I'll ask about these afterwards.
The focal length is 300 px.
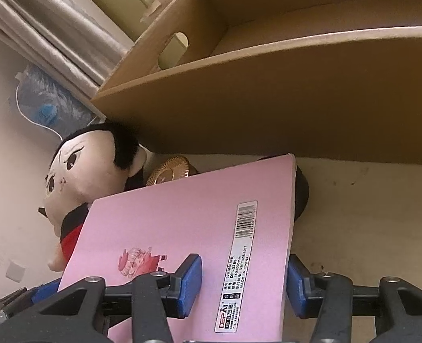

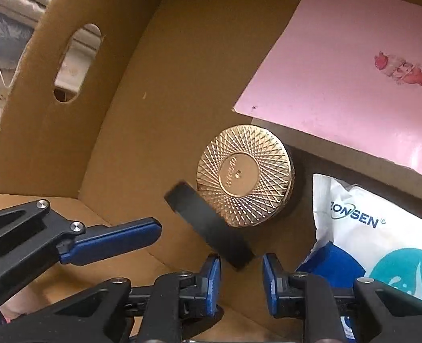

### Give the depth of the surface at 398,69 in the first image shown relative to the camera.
13 cm.

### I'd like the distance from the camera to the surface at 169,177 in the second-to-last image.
29 cm.

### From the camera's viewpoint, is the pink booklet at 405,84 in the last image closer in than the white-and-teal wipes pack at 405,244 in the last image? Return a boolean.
False

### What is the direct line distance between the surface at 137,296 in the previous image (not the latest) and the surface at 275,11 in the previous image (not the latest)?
47 cm.

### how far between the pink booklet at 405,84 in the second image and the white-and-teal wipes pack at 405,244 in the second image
9 cm.

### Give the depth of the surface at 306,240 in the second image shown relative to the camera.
17 cm.

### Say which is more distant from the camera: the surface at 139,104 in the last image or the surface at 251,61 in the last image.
The surface at 139,104 in the last image.

